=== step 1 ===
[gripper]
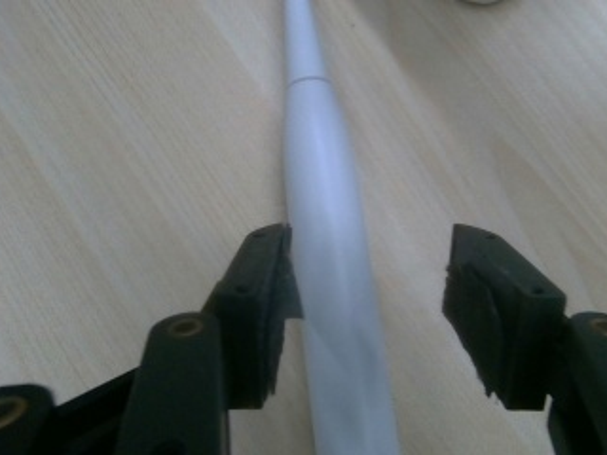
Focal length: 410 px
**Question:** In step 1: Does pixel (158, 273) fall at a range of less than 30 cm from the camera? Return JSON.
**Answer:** {"result": true}

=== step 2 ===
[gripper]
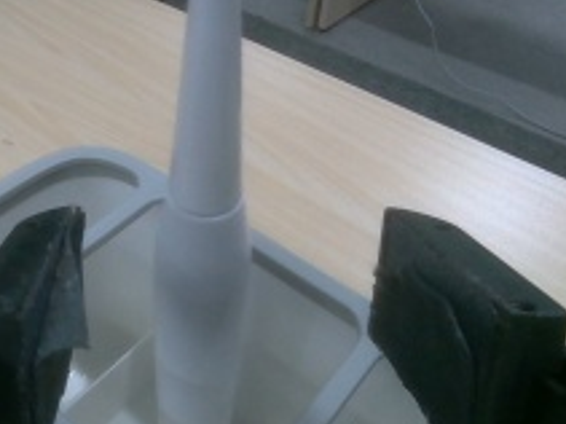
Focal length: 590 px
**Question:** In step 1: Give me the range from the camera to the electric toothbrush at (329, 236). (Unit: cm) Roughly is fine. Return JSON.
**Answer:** {"result_cm": 12}

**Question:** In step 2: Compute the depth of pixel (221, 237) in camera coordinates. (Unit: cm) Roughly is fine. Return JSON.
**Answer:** {"result_cm": 12}

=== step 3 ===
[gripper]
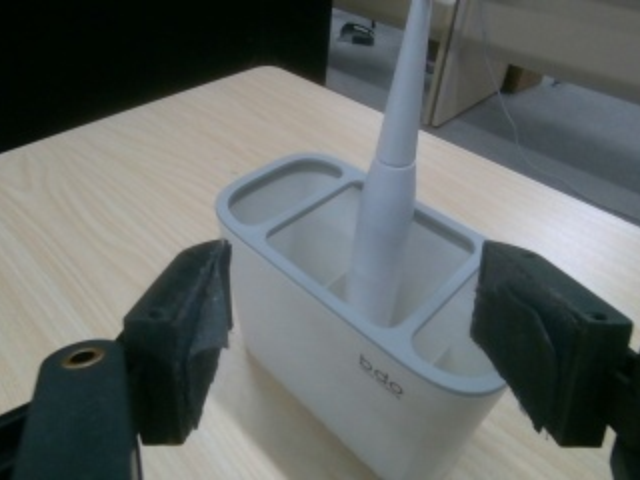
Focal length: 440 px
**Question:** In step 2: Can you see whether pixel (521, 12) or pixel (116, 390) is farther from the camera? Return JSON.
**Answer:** {"result": "pixel (521, 12)"}

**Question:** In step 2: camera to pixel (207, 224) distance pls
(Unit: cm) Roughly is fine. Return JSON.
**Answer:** {"result_cm": 12}

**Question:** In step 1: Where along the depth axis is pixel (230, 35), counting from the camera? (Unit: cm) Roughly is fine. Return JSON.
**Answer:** {"result_cm": 16}

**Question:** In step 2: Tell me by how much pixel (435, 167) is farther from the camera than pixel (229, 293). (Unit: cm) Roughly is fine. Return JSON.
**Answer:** {"result_cm": 25}

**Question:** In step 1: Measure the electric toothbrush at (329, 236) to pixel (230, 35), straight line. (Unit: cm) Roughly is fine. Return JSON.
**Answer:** {"result_cm": 10}

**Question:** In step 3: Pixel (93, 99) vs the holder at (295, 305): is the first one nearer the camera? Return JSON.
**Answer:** {"result": false}

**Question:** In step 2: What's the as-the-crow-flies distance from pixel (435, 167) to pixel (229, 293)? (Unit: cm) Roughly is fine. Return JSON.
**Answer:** {"result_cm": 28}

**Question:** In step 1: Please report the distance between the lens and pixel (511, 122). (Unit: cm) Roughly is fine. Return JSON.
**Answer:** {"result_cm": 16}

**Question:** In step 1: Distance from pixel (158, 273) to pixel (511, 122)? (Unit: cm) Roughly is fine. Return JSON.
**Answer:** {"result_cm": 15}

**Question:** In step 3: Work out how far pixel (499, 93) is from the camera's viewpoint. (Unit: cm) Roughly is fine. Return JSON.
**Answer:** {"result_cm": 221}

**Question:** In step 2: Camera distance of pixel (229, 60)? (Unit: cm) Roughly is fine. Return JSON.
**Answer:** {"result_cm": 10}

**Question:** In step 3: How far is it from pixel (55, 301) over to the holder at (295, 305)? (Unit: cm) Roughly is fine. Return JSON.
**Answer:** {"result_cm": 21}

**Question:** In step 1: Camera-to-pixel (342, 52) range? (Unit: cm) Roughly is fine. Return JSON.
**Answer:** {"result_cm": 16}

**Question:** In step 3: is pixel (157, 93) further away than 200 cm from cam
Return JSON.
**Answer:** {"result": false}

